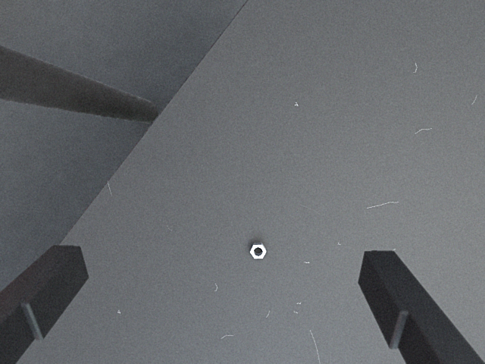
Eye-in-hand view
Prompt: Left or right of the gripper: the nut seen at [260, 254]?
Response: To bring the tool in line with the nut seen at [260, 254], nudge it right.

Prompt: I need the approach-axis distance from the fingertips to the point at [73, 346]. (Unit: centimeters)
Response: The approach-axis offset between the TCP and the point at [73, 346] is 16.2 centimeters.

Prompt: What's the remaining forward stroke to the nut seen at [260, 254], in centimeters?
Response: Looking down the gripper's axis, the fingertips are behind the nut seen at [260, 254] by 18.7 centimeters.

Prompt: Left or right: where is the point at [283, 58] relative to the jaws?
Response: In this image, the point at [283, 58] sits on the gripper's right.

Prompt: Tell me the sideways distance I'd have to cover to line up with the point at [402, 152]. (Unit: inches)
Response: Measured left/right from the fingertips, the point at [402, 152] sits 7.0 inches to the right.

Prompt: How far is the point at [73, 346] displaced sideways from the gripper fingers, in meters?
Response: The side-to-side move that centers the gripper on the point at [73, 346] is 0.216 meters to the left.

